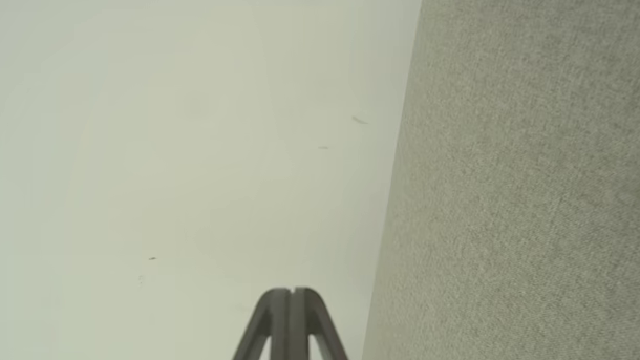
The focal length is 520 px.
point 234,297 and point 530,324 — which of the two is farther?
point 234,297

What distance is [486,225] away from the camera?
0.252 m

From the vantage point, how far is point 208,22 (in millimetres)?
503

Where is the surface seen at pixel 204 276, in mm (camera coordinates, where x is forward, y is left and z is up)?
(579, 133, -110)

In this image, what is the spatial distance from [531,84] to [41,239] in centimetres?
50.4

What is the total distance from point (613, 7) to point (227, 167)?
419 millimetres

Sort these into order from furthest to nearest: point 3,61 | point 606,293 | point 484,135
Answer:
1. point 3,61
2. point 484,135
3. point 606,293

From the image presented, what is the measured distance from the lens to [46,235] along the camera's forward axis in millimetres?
533

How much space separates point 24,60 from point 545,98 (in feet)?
1.491

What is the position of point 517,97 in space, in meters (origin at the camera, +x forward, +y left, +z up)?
(0.235, -0.086, 0.036)

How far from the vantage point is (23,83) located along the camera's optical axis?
1.590 ft

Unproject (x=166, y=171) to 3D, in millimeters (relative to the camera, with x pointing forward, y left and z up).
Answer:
(536, 160, 8)

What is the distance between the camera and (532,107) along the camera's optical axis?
0.221m

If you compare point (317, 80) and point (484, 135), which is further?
point (317, 80)

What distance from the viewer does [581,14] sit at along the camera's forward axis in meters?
0.193

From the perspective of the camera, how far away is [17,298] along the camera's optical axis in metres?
0.549

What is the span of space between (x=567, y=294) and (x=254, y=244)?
1.399 ft

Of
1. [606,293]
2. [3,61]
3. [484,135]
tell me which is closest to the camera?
[606,293]

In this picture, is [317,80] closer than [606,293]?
No

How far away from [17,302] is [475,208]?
1.701 feet

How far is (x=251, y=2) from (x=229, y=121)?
113mm

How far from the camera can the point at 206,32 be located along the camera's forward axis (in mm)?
505

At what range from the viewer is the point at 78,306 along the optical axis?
1.849 feet
